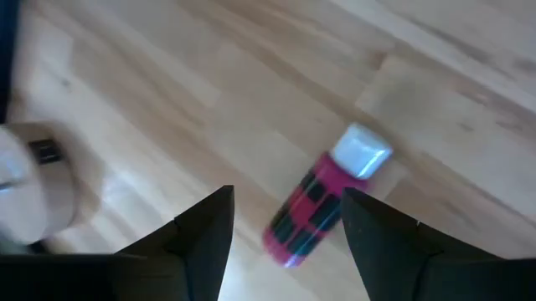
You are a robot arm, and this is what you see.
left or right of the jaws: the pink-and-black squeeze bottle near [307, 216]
Right, judging by the image.
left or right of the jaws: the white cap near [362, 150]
Right, judging by the image.
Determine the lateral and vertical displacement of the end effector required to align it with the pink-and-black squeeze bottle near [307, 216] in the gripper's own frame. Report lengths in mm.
It's 13 mm right and 37 mm down.
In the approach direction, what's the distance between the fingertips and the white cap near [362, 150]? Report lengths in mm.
41 mm along the approach axis.
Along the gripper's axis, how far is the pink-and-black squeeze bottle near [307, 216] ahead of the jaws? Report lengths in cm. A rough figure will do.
Looks like 5 cm.
